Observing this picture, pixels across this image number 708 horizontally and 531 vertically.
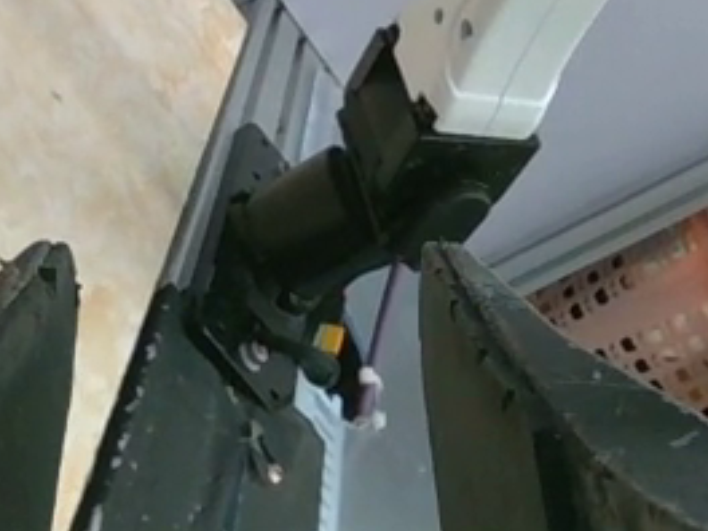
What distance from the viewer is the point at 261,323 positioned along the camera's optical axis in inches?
20.81

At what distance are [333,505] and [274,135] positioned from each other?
0.840ft

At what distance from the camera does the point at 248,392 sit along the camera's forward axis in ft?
1.680

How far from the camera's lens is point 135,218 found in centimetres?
50.7

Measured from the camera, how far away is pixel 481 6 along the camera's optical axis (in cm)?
45.0

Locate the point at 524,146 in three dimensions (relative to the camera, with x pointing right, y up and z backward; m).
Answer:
(0.072, 0.053, -0.507)

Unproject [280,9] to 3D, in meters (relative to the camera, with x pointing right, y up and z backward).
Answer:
(-0.055, 0.189, -0.839)

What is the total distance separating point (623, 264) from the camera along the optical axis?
3.086 feet

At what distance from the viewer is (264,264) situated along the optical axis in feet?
1.828

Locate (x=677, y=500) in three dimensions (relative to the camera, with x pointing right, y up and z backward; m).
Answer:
(0.019, -0.014, -0.073)

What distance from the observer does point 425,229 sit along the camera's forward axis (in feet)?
1.703

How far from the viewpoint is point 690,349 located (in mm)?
927

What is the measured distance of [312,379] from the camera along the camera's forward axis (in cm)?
57.4

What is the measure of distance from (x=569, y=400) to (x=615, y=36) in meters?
0.795

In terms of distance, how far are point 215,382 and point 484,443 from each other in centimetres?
39.8
